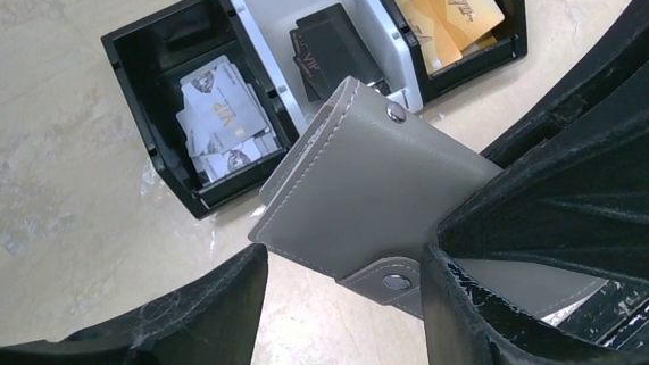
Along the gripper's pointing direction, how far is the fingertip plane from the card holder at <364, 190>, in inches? Approximately 0.2 in
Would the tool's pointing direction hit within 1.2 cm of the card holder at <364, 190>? No
